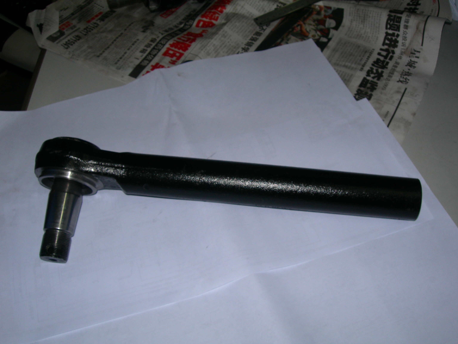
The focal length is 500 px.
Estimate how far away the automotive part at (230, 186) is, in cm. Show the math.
Edges: (48, 203), (420, 181)
Real size: about 35.5 cm
Apparent size = sqrt((420 - 48)^2 + (203 - 181)^2) = 373 px
Distance from the camera = focal length * real size / apparent size = 500 * 35.5 / 373 = 47.6 cm
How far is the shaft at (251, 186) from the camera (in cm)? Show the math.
Edges: (46, 206), (421, 184)
Real size: about 35.8 cm
Apparent size = sqrt((421 - 46)^2 + (206 - 184)^2) = 376 px
Distance from the camera = focal length * real size / apparent size = 500 * 35.8 / 376 = 47.6 cm
